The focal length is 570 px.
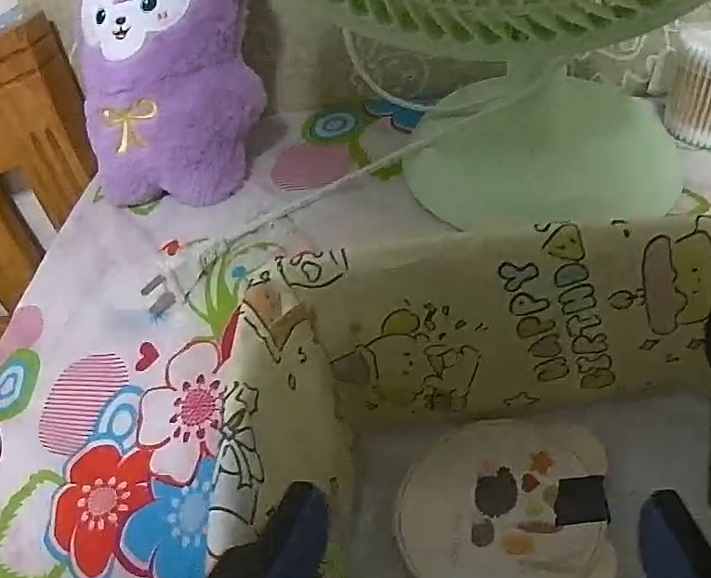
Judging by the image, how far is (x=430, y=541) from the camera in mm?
181

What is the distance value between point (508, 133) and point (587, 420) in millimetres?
187

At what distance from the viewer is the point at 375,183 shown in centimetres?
35.8

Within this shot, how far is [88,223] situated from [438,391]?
0.32 m

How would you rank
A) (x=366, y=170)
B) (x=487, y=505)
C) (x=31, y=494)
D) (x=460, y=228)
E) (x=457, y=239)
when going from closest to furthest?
1. (x=457, y=239)
2. (x=487, y=505)
3. (x=31, y=494)
4. (x=460, y=228)
5. (x=366, y=170)

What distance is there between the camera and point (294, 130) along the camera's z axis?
423 millimetres

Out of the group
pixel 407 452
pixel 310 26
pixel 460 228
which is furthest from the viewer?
pixel 310 26

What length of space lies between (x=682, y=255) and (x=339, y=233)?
207 millimetres

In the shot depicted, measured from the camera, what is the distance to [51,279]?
14.32 inches

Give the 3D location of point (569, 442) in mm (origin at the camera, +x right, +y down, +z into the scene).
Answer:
(78, 57, 194)

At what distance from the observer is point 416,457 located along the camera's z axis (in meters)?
0.21

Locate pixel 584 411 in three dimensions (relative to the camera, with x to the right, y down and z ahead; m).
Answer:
(0.088, 0.047, 0.204)

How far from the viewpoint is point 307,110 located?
1.456 ft

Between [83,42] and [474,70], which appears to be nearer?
[83,42]

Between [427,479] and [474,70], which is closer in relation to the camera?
[427,479]

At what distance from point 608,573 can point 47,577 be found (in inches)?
9.53

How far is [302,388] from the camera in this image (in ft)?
0.56

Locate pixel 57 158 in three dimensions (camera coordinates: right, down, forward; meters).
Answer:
(-0.264, -0.116, 0.441)

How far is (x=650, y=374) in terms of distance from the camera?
189mm

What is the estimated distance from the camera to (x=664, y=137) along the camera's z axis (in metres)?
0.32

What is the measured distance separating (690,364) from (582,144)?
172 millimetres

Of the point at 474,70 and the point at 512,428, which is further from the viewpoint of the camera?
the point at 474,70
